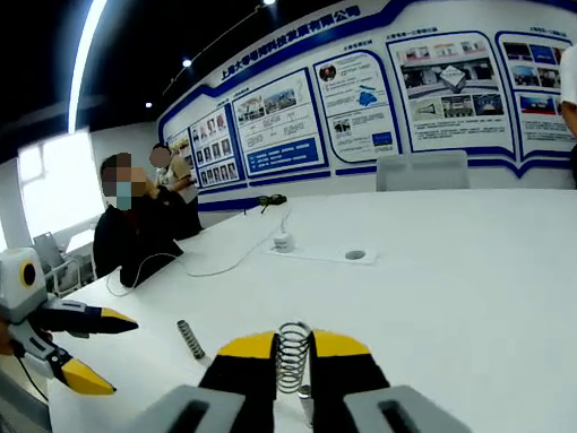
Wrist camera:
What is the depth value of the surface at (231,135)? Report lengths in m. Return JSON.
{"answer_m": 3.050}
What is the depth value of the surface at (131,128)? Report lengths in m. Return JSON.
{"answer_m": 3.956}
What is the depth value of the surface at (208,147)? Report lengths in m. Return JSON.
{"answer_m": 3.422}
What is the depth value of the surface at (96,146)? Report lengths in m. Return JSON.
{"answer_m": 3.385}
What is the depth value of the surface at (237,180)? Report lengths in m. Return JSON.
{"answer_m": 3.268}
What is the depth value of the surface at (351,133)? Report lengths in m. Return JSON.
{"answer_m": 2.101}
